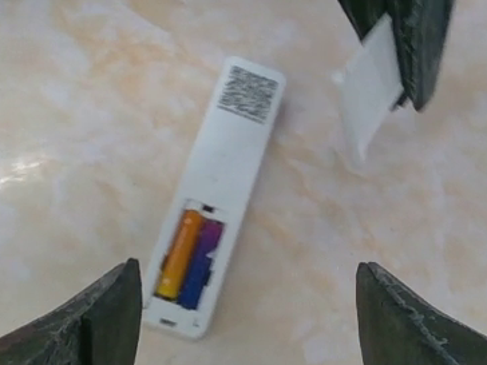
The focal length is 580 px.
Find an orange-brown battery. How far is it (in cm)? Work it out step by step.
Pixel: (174, 265)
Edge pixels: (164, 298), (193, 210)
Size in pixels = sqrt((193 - 164)^2 + (298 - 210)^2) = 93 px
Physical size ≈ 4.4 cm
Distance from the camera = focal length * physical size / size in pixels = 580 * 4.4 / 93 = 27.4 cm
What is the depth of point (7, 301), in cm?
26.5
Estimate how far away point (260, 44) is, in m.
0.347
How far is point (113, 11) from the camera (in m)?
0.332
